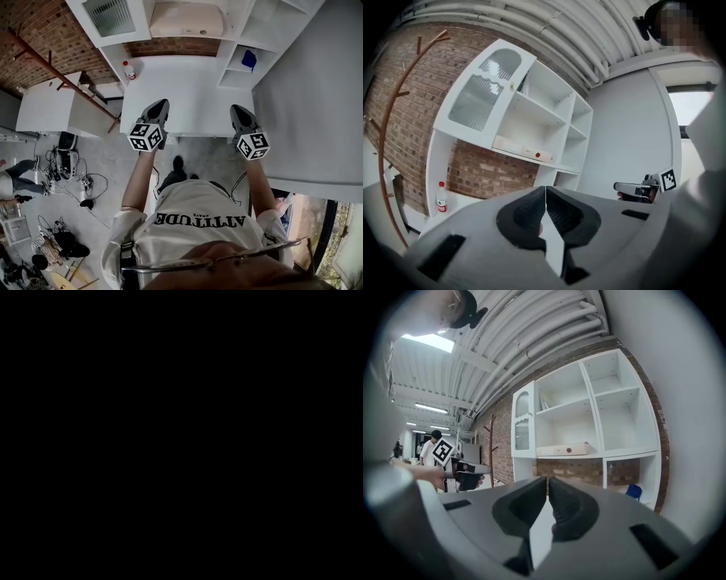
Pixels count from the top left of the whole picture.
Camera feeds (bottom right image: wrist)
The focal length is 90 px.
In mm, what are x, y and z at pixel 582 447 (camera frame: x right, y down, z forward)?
(183, 70, 413)

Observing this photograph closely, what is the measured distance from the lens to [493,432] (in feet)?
5.784

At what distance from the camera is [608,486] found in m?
0.543

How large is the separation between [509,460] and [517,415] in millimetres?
886

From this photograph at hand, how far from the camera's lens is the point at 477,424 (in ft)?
8.987

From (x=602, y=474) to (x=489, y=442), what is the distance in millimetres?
1139

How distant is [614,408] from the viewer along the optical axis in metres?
0.535

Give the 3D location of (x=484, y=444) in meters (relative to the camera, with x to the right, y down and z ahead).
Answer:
(-1.745, 0.289, 2.076)

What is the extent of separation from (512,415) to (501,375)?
130.8 cm

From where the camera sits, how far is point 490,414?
2039 millimetres

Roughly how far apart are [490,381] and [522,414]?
125.8 cm

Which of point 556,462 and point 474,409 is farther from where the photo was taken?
point 474,409

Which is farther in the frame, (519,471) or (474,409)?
(474,409)

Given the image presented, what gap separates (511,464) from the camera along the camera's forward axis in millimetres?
1279

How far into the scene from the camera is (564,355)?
940 millimetres

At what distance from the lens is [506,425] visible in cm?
145.3

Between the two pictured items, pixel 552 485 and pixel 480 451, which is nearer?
pixel 552 485
